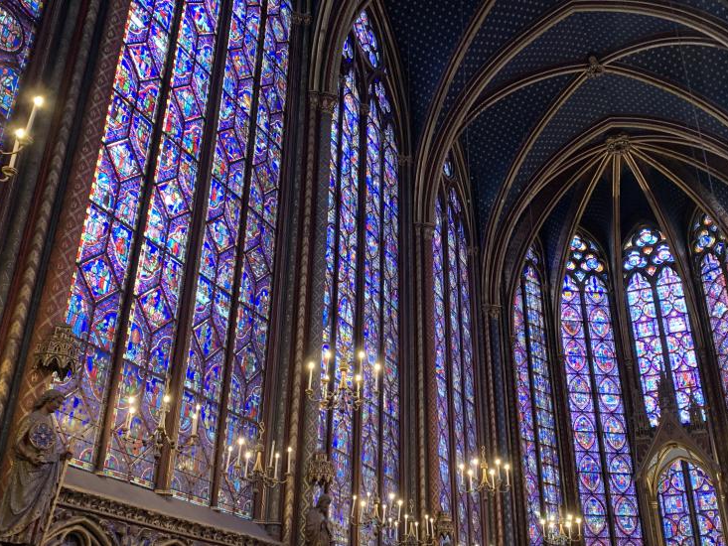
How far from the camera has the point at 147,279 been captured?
393 inches

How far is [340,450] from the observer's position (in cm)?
1379

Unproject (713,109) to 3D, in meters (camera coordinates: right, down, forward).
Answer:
(9.63, -4.50, 21.99)

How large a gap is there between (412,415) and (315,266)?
5012mm

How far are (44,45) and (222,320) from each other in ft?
13.6

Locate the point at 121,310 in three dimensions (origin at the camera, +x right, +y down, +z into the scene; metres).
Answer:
(-2.76, 0.42, 9.45)

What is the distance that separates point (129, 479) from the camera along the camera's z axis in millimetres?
9053

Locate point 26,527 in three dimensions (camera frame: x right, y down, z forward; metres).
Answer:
(-2.84, 2.15, 7.03)

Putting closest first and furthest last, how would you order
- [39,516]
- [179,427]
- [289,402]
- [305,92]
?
[39,516] → [179,427] → [289,402] → [305,92]

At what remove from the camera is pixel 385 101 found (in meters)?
19.7

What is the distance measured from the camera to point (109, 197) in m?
9.68

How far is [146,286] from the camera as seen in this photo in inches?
392

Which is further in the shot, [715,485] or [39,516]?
[715,485]

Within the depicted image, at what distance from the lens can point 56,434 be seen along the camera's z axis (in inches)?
297

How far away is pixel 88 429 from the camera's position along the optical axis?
28.3 ft

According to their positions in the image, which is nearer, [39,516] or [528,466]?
[39,516]

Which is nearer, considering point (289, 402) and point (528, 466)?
point (289, 402)

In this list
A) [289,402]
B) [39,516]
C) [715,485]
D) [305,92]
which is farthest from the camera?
[715,485]

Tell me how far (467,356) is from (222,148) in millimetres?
11398

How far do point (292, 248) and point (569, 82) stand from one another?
13.2 m

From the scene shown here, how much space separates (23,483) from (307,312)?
6085 millimetres

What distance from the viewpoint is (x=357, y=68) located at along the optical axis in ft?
59.1

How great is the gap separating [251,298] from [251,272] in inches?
16.0
